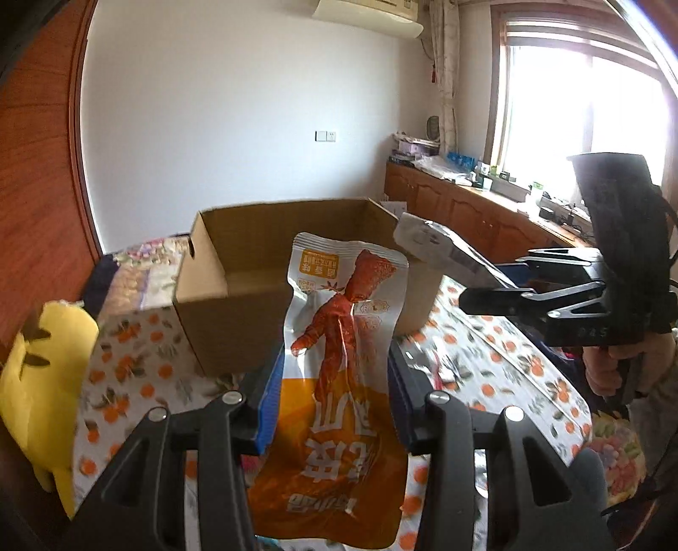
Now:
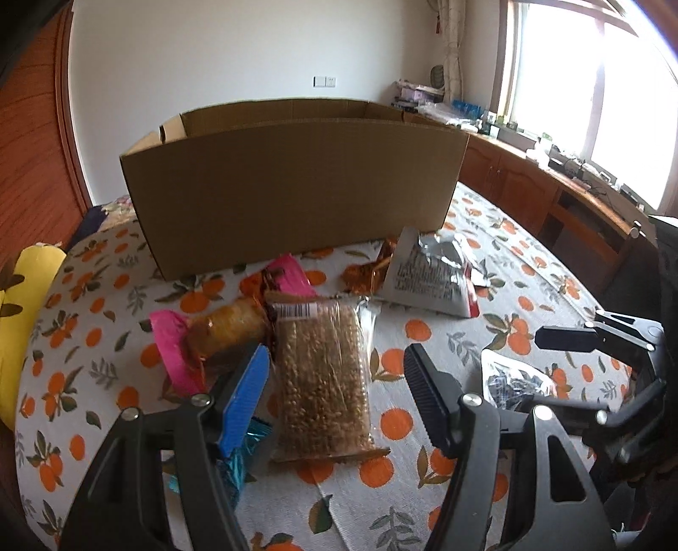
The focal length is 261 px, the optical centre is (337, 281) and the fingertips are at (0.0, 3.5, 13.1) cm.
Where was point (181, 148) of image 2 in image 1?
[222, 302]
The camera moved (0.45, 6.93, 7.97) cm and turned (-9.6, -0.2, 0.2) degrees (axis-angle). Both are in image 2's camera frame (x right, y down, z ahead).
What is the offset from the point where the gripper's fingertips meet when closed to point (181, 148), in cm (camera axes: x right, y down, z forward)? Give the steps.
In image 1: (222, 302)
Lens distortion: too large to triangulate
Estimated depth ≈ 13.1 cm
Right of the camera ≈ -10.2 cm
Down from the camera ≈ -8.7 cm
From the fingertips = (right, down, depth) - fingertips = (-10.2, -8.7, 13.1) - (0.0, 3.5, 13.1) = (-10.2, -12.2, 0.0) cm
Between the fingers? no
